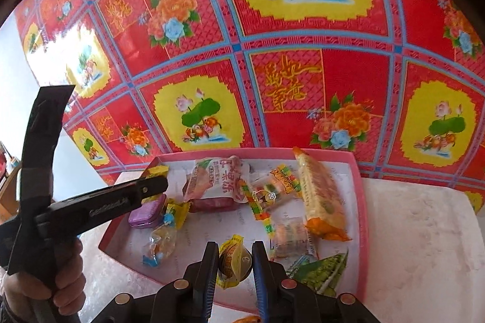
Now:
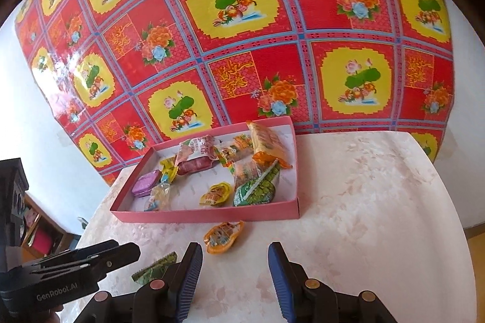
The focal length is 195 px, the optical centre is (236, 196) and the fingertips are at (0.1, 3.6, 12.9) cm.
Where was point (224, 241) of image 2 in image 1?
out of view
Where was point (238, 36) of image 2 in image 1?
[307, 22]
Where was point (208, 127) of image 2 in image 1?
[235, 145]
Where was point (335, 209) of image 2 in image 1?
[390, 308]
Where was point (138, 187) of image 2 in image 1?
[135, 216]
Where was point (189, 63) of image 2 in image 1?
[220, 50]
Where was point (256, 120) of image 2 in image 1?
[306, 148]
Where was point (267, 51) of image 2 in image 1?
[347, 56]
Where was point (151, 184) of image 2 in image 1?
[152, 215]
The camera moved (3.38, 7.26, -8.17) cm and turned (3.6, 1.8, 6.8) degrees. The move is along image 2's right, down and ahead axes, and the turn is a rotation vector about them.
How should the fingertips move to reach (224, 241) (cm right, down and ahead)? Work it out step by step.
In image 1: out of view, so can't triangulate
Depth ≈ 18.4 cm
Right of the camera = (x − centre x) × depth ÷ focal length = (224 − 236) × 18.4 ÷ 195 = -1.1 cm
Down from the camera = (y − centre y) × depth ÷ focal length = (241 − 196) × 18.4 ÷ 195 = 4.2 cm
From the fingertips = (right, down, depth) − fingertips = (-1.1, 4.2, 18.4) − (0.1, 3.6, 12.9) = (-1.2, 0.6, 5.5) cm
Between the fingers? no
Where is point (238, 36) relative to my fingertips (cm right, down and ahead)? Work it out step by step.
In image 1: (307, 22)
Lens distortion: too large to triangulate
Depth ≈ 19.2 cm
Right of the camera ≈ 0.3 cm
Down from the camera ≈ -21.2 cm
From the fingertips = (right, down, depth) − fingertips = (0.3, -21.2, 19.2) − (0.1, 3.6, 12.9) = (0.2, -24.8, 6.3) cm
Between the fingers? no
